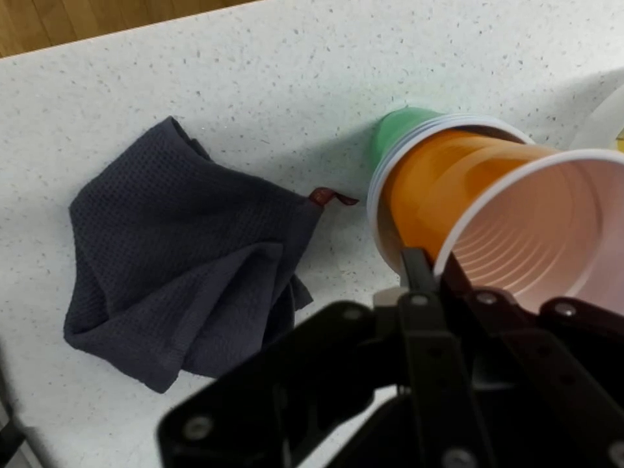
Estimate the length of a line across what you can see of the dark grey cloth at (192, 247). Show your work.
True span ≈ 17.6 cm
Opposite edges: (120, 370), (238, 172)
Apparent span = √((238 − 120)² + (370 − 172)²) = 230 px
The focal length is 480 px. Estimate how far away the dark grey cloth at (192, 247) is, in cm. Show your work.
Distance from the camera = focal length × true span / apparent span = 480 × 17.6 / 230 = 36.7 cm
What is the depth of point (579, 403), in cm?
8.1
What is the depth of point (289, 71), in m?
0.326
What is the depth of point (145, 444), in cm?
8.0
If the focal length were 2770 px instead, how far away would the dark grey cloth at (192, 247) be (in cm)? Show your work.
Distance from the camera = focal length × true span / apparent span = 2770 × 17.6 / 230 = 212.0 cm
